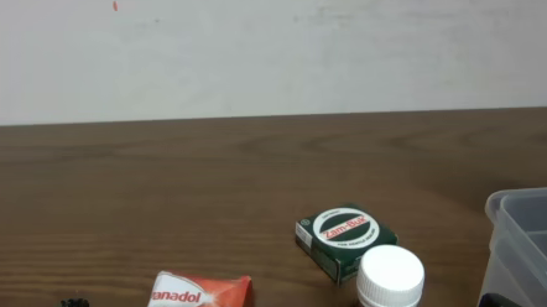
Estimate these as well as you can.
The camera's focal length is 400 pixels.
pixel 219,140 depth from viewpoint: 56.7cm
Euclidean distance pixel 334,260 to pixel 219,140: 29.5cm
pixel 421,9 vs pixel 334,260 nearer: pixel 334,260
